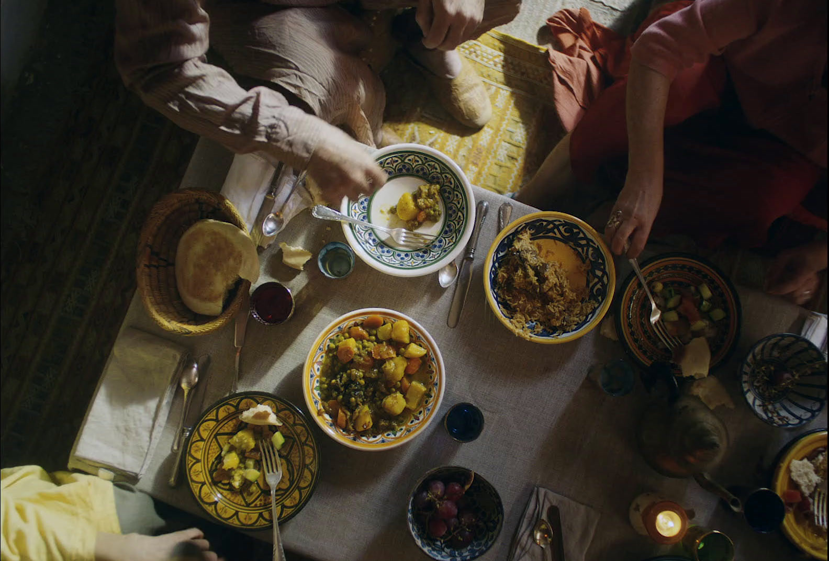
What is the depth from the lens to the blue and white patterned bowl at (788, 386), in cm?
110.8
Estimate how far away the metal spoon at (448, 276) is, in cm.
122.0
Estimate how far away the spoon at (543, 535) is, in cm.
113.3
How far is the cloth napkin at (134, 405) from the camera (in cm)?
115.5
